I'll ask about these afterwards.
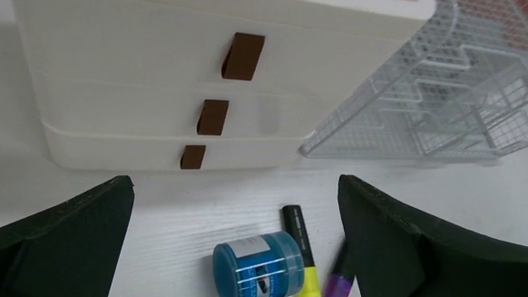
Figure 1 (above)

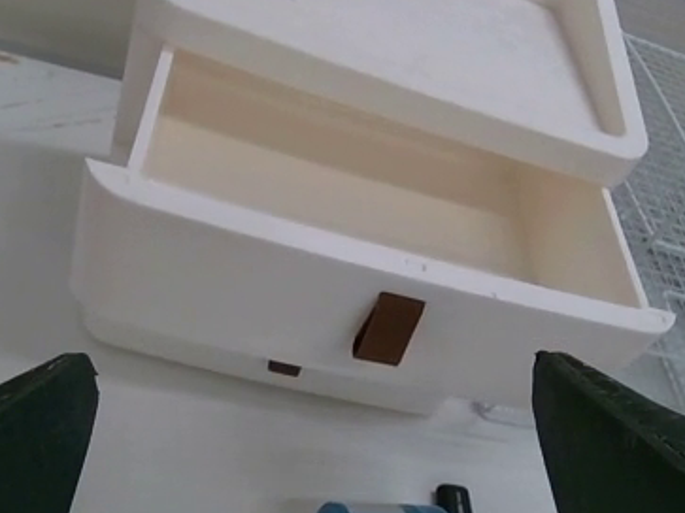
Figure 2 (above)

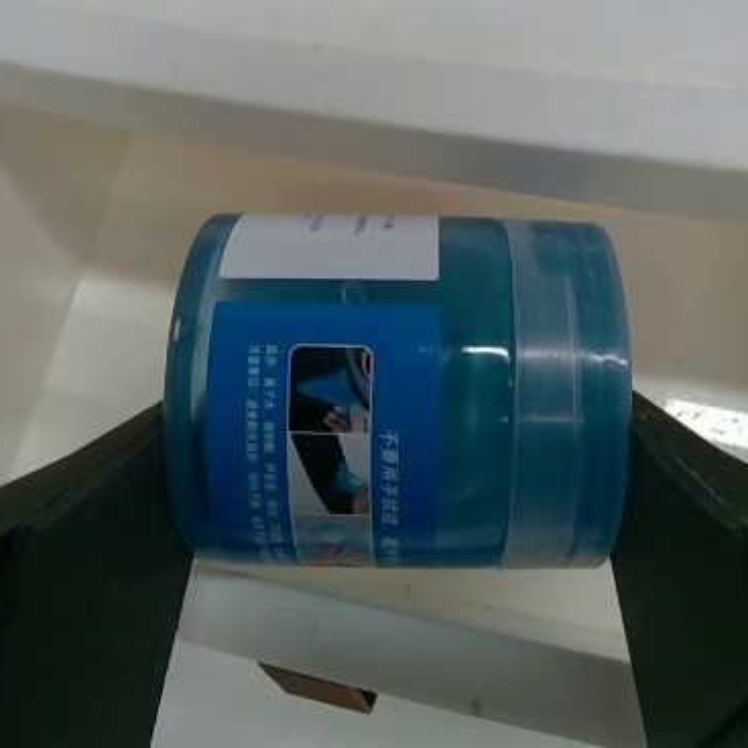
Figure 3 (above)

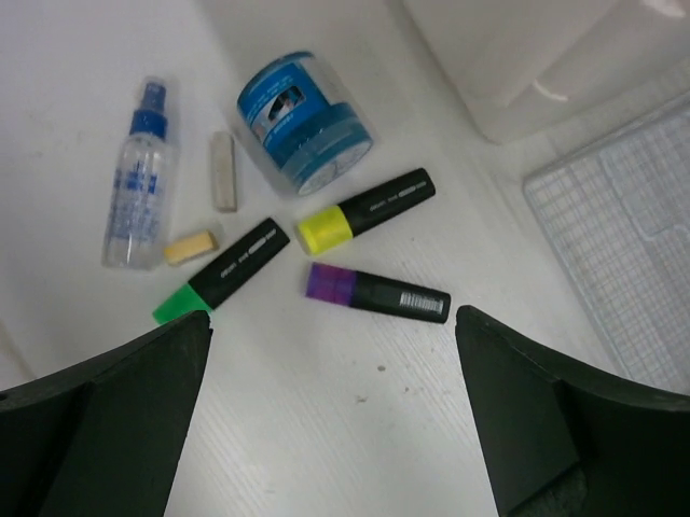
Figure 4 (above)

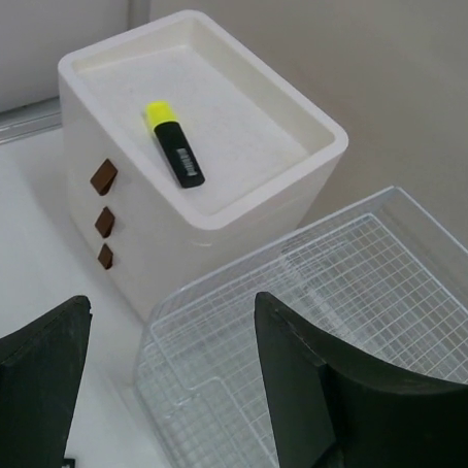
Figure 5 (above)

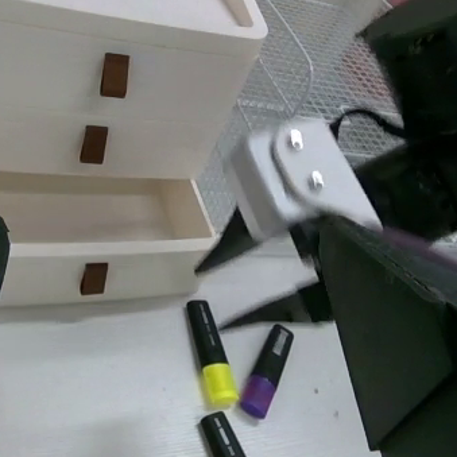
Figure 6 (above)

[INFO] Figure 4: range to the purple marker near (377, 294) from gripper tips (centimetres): 15.4
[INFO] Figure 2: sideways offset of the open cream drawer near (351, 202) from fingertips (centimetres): 1.5 to the right
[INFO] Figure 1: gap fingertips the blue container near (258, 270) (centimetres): 19.6
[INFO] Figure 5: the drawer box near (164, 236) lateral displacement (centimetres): 1.5 to the left
